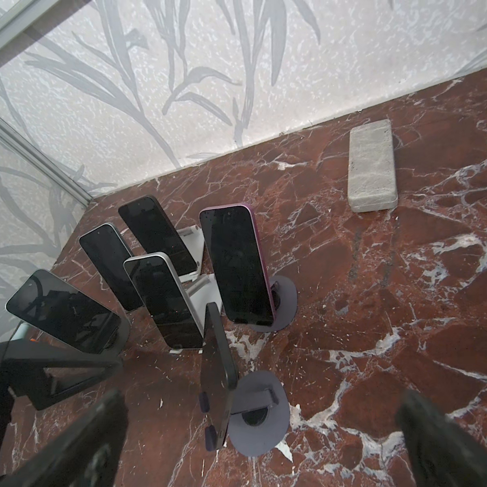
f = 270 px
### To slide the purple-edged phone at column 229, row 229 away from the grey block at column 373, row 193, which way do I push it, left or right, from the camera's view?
Left.

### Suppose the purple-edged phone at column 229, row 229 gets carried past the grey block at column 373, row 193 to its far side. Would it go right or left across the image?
Right.

